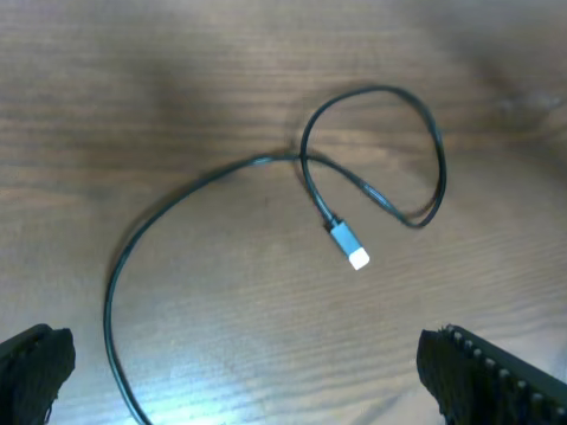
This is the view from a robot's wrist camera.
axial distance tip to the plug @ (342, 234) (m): 0.188
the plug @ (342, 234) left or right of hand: right
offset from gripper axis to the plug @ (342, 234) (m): 0.072 right, 0.074 down
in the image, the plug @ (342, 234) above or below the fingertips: above
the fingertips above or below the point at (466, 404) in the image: above
